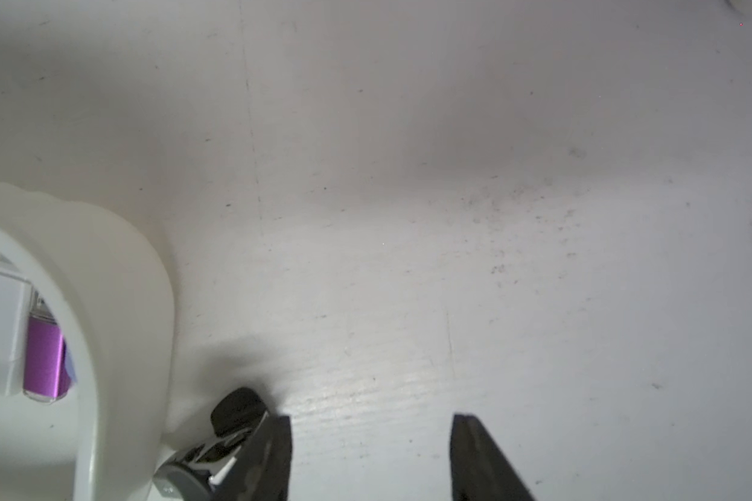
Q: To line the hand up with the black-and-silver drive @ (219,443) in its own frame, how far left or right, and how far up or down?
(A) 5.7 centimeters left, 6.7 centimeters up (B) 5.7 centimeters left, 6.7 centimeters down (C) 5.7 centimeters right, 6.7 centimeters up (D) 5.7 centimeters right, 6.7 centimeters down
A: B
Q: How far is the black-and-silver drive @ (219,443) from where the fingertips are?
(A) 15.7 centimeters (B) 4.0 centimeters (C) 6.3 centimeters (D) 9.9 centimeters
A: D
